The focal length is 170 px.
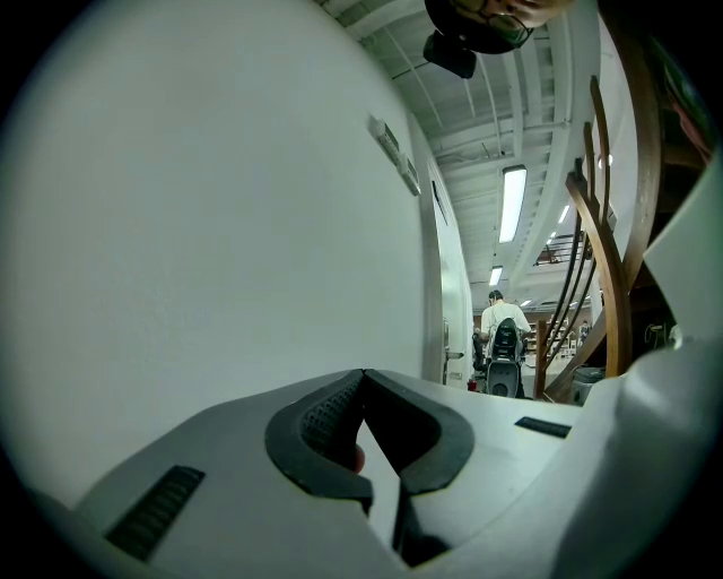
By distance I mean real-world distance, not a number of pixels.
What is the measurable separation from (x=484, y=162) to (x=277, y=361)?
5.894 ft

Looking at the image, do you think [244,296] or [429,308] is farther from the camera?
[429,308]

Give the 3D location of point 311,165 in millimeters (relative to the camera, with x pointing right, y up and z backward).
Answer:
(-48, 119, -141)

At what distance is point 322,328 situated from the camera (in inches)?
5.54

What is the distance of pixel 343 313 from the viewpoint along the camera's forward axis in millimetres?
164

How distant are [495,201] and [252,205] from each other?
8.248 feet

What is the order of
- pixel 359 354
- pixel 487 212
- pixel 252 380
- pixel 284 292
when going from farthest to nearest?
pixel 487 212, pixel 359 354, pixel 284 292, pixel 252 380

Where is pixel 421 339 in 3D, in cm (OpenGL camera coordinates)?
(13.2, -11.1, -35.3)

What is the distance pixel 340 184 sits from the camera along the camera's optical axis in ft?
0.576

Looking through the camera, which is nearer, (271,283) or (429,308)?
(271,283)

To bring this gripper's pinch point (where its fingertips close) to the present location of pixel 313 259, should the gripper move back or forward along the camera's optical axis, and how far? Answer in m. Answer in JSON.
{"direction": "forward", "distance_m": 0.029}

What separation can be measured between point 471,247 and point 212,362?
3.425 m

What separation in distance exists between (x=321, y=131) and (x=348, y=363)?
258 mm

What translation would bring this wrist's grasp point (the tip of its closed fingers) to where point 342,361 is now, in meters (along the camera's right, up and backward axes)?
(-0.026, -0.016, -0.046)

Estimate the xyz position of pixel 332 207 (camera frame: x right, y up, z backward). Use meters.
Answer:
(-0.029, 0.083, -0.163)

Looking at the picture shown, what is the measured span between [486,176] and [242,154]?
2168 millimetres

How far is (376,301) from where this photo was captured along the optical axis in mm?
216

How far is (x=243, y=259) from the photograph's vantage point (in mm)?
93

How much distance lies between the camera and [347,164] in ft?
0.622

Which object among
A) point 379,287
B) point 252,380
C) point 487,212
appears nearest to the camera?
point 252,380

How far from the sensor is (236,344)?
8.5 cm

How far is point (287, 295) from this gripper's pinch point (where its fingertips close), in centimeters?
7.8

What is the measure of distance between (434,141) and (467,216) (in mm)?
1393

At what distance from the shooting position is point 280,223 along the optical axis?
0.116 meters

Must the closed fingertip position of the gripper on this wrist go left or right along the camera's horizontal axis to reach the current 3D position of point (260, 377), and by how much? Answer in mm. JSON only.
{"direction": "left", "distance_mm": 73}

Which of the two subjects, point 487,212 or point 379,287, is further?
point 487,212

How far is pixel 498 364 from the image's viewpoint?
1.393m
